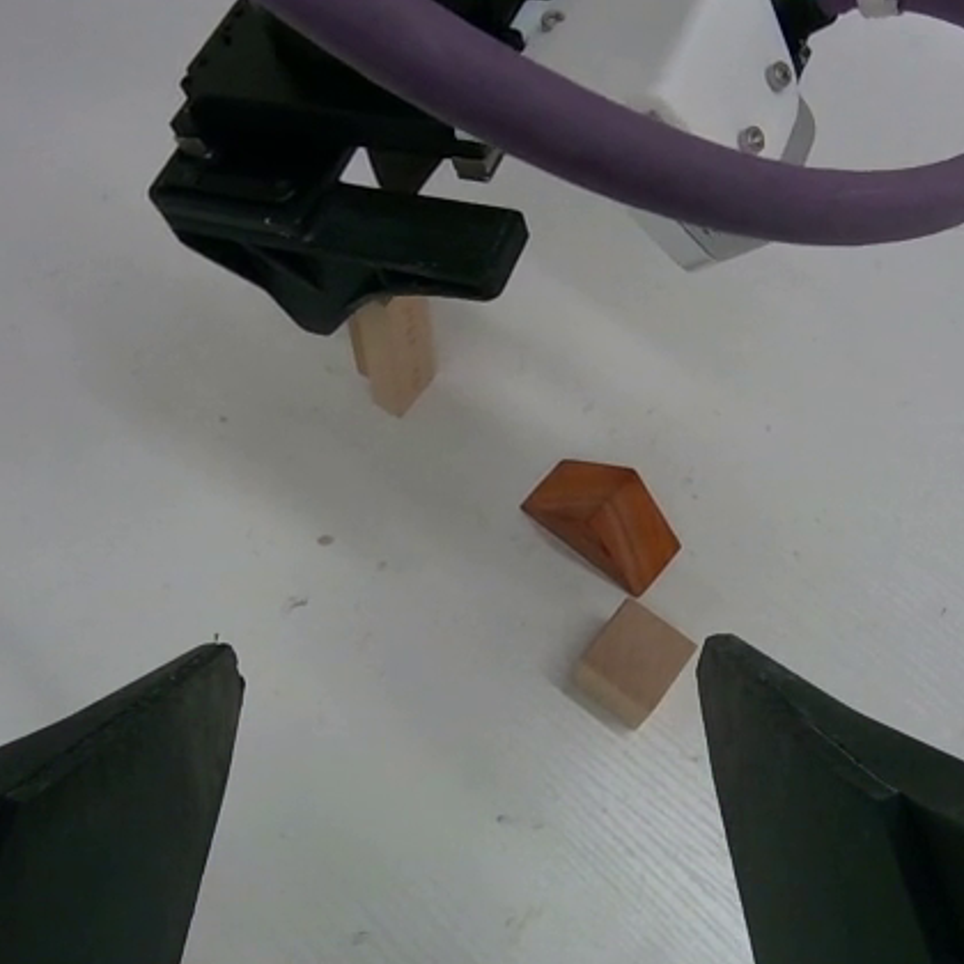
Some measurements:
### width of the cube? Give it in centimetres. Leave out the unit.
3.1

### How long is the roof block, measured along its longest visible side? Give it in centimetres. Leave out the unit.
5.9

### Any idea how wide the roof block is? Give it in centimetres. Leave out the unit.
3.7

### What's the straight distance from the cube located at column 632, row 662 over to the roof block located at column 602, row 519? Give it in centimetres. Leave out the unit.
5.4

